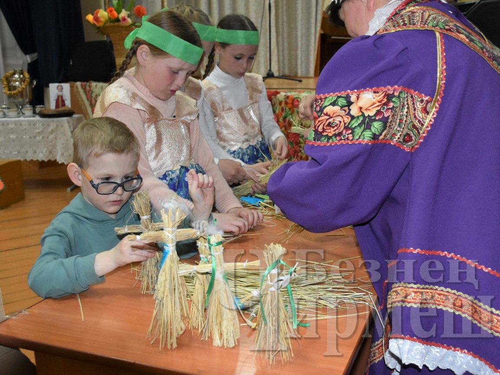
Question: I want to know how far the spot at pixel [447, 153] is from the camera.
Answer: 1.40 m from the camera.

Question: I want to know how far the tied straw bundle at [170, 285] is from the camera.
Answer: 1.35 m from the camera.

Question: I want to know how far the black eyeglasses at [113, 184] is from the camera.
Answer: 1.62 m from the camera.

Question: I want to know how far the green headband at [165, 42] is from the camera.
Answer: 1.87 m from the camera.

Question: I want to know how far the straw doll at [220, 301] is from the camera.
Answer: 1.34 m from the camera.

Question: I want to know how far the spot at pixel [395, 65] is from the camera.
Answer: 1.41 m from the camera.

